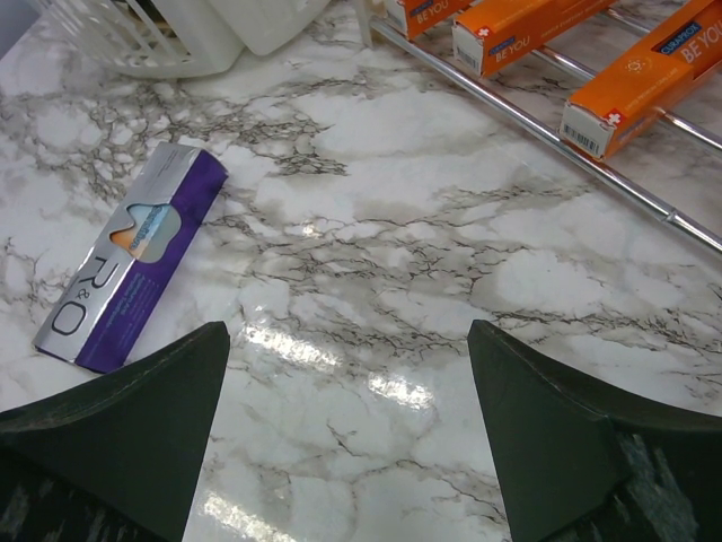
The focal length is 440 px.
What's the straight distance from point column 6, row 322 over to point column 370, row 306 (inches)? No need to be exact. Leave out the unit.
13
Distance of point column 326, row 394 relative to point column 399, row 230 (inches)? No need to be exact. Leave out the unit.
5
Range to point column 6, row 322 (inches)? No need to be exact. Leave out the unit.
15
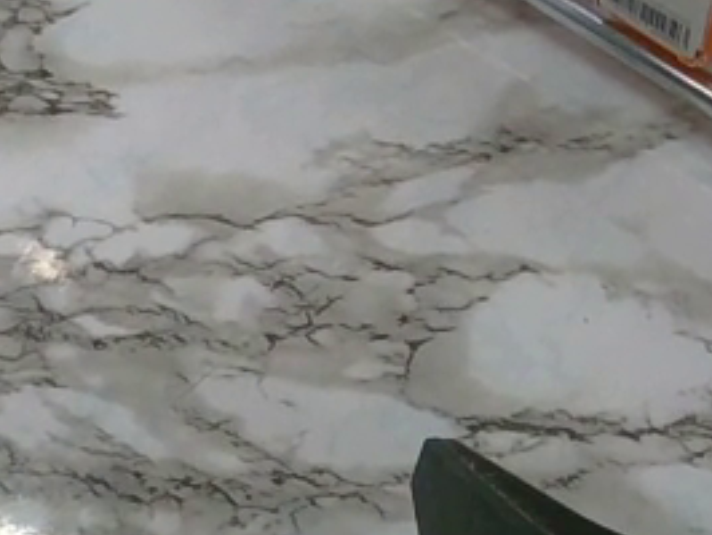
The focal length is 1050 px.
What's the straight distance from point column 108, row 89 over to point column 263, row 509 (inches)? No need to be exact. Leave out the unit.
7
Distance of point column 467, row 199 relative to point column 351, row 410 (inches)? No need to be exact. Leave out the unit.
3
Range to point column 108, row 89 (inches)? No need to be exact. Leave out the unit.
15
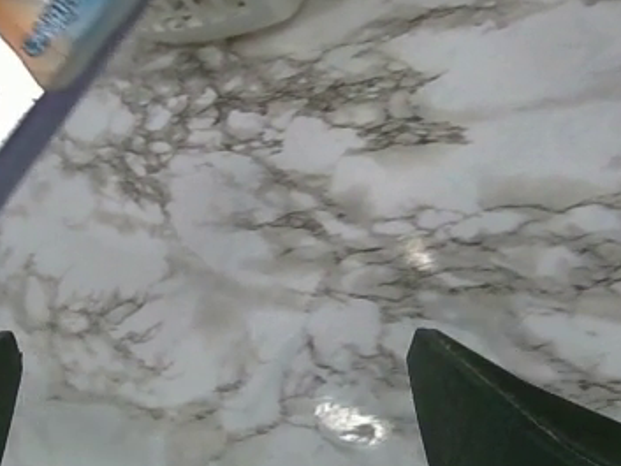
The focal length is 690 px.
What's the straight distance from point column 326, row 403 over to point column 16, row 32 (inches)? No need to be exact. Leave out the unit.
9
Distance of point column 368, row 50 relative to point column 120, row 180 (inches)? No need to be exact. Leave out the unit.
8
Range to point column 382, row 361 (inches)? No need to be exact. Leave out the unit.
13
